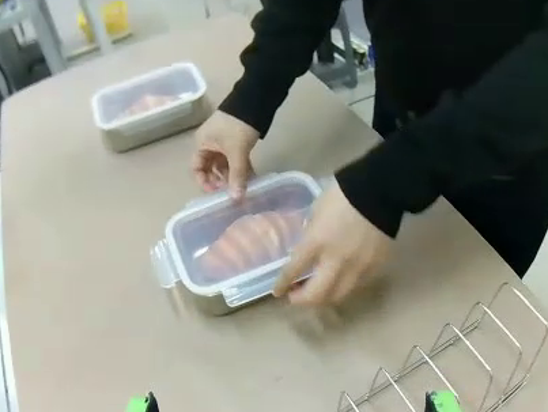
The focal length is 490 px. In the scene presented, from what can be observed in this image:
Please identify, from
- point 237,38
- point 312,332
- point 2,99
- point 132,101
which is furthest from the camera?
point 2,99

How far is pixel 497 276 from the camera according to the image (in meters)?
0.540

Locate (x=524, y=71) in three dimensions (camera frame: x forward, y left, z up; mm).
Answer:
(409, -233, 130)

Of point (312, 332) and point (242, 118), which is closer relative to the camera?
point (312, 332)

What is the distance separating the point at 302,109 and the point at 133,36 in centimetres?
289.8

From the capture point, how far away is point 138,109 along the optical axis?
813mm

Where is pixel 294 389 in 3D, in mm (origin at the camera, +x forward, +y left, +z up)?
(475, -21, -185)

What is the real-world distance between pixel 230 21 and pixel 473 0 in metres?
0.718

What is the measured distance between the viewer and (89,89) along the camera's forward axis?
0.974 meters

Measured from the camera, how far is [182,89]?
34.05 inches

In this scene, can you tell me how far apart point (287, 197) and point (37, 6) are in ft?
6.873

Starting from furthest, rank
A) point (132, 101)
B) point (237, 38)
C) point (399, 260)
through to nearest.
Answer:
point (237, 38), point (132, 101), point (399, 260)

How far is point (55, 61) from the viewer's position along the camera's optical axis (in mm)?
2319

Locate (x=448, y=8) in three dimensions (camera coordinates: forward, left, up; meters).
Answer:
(0.531, -0.206, 0.237)

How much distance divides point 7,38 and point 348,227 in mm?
2811

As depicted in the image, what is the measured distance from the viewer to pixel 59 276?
2.039 ft

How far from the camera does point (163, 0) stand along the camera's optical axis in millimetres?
3751

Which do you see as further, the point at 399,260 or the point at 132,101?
the point at 132,101

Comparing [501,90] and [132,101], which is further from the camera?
[132,101]

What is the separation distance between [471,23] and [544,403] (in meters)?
0.426

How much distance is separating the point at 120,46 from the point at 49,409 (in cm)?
316.6

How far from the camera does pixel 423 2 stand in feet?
1.811

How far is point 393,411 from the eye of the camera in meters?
0.444
